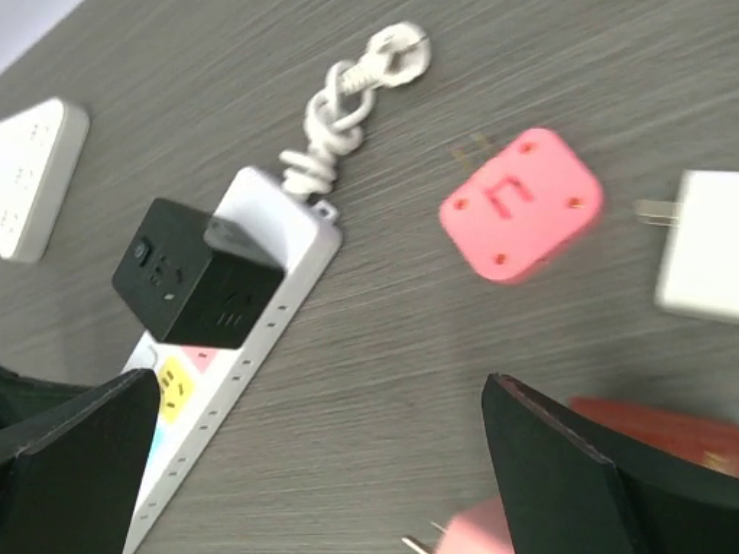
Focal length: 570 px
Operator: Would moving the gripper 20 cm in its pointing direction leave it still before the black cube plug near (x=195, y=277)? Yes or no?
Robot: no
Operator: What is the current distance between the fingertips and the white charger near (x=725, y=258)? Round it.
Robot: 16 cm
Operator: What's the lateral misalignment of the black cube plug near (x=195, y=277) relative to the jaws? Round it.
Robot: left: 6 cm
